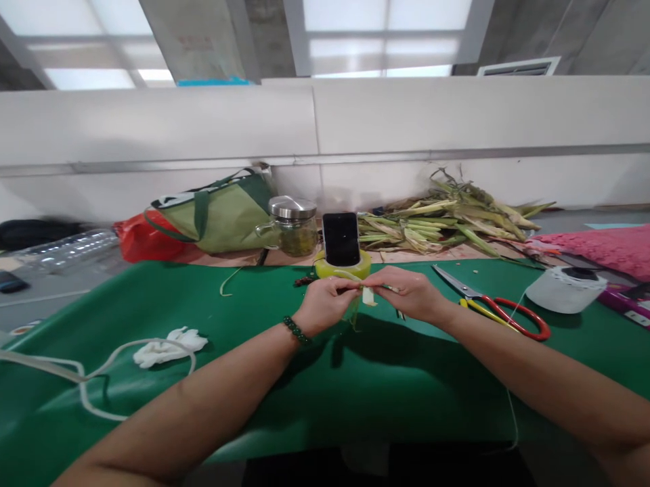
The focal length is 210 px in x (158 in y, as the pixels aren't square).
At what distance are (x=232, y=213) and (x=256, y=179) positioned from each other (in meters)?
0.140

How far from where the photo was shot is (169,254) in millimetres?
609

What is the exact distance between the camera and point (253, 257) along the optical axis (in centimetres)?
58.9

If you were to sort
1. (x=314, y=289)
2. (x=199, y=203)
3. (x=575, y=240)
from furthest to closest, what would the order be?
(x=575, y=240)
(x=199, y=203)
(x=314, y=289)

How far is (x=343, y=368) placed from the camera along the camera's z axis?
27.2 centimetres

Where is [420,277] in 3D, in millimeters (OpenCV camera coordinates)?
(122, 58, 262)

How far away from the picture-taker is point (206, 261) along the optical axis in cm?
57.0

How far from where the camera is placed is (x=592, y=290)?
0.967 ft

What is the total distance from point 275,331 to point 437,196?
0.691m

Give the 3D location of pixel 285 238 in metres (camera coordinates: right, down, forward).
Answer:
(-0.096, -0.017, 0.523)

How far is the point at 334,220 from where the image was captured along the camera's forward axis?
0.445 m

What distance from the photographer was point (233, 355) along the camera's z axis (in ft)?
0.765

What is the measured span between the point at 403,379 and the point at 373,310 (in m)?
0.122

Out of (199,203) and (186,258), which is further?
(186,258)

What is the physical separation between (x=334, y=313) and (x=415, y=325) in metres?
0.157

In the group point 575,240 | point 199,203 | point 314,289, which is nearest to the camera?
point 314,289

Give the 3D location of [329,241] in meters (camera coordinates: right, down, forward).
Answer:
(0.011, -0.004, 0.448)

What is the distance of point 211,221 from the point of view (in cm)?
49.7

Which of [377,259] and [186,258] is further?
[186,258]

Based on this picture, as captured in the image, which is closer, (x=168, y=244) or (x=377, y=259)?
(x=377, y=259)

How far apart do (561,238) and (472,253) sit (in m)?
0.242

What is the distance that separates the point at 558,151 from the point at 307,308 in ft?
3.303

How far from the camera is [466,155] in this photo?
0.639 meters
